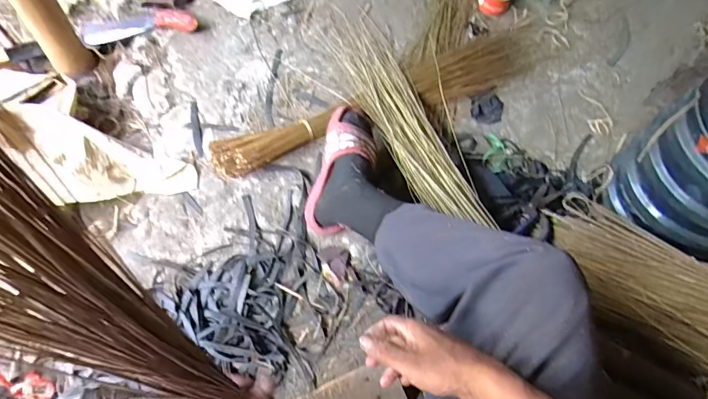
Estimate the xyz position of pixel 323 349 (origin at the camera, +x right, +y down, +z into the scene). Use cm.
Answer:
(-5.4, 26.3, 73.6)

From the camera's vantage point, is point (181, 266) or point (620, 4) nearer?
point (181, 266)

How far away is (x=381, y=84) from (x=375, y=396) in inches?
24.55

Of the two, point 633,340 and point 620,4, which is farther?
point 620,4

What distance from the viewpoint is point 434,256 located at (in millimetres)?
599

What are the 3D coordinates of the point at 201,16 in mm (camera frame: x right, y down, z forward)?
(-370, -446, 1021)

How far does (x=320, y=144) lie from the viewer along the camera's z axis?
88.7cm

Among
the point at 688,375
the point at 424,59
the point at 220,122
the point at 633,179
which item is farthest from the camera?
the point at 424,59

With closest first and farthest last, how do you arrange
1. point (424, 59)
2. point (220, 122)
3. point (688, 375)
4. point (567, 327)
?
point (567, 327) < point (688, 375) < point (220, 122) < point (424, 59)

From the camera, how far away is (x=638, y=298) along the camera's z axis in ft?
2.185

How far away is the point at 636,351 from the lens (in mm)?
622

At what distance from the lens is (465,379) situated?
415 mm

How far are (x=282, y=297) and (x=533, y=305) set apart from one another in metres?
0.440

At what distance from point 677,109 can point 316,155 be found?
622mm

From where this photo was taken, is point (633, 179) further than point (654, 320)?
Yes

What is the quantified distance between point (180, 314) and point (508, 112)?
793mm

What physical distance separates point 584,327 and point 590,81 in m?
0.733

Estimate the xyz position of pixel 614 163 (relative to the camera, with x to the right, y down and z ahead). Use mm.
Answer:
(497, -69, 801)

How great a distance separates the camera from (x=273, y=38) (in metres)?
1.014

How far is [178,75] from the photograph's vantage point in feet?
3.107

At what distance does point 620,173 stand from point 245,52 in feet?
2.722

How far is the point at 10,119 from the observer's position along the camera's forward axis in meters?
0.775

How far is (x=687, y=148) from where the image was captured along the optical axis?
0.616 metres
